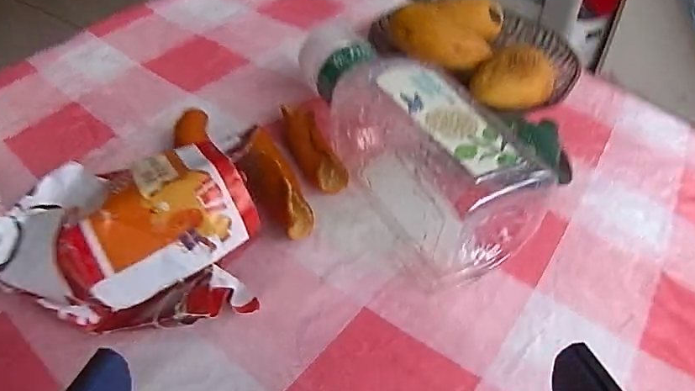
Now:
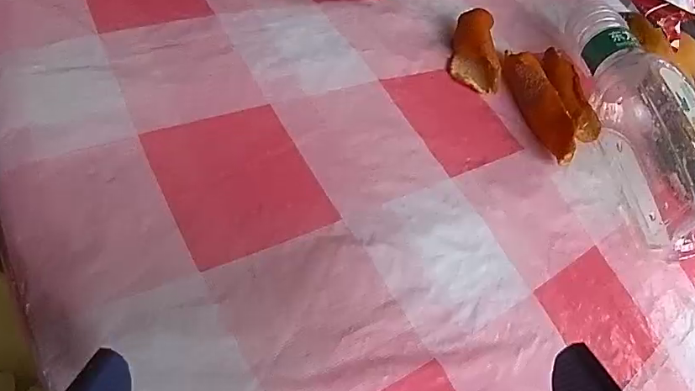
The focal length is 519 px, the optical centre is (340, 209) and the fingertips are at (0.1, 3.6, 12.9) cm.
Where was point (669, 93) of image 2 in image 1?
[392, 100]
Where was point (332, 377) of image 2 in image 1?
out of view
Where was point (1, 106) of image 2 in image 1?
out of view
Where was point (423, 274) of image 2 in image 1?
out of view
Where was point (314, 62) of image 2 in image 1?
[38, 247]
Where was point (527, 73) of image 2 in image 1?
[245, 154]
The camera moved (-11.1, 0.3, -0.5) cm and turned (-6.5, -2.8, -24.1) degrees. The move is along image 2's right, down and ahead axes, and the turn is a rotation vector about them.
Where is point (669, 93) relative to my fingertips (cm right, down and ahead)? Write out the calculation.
In image 1: (392, 100)
Lens distortion: too large to triangulate
Depth by eye ≈ 22.0 cm
Right of the camera ≈ 16.7 cm
Down from the camera ≈ -5.9 cm
From the fingertips = (right, down, depth) − fingertips = (16.7, -5.9, 22.0) − (0.1, 3.6, 12.9) = (16.6, -9.5, 9.1) cm
Would the fingertips close on that exact spot? no
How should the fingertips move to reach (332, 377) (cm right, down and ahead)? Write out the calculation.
In image 1: out of view, so can't triangulate
Depth by eye ≈ 14.9 cm
Right of the camera ≈ -0.2 cm
Down from the camera ≈ 5.0 cm
From the fingertips = (right, down, depth) − fingertips = (-0.2, 5.0, 14.9) − (0.1, 3.6, 12.9) = (-0.3, 1.4, 2.0) cm
Would the fingertips close on that exact spot? no
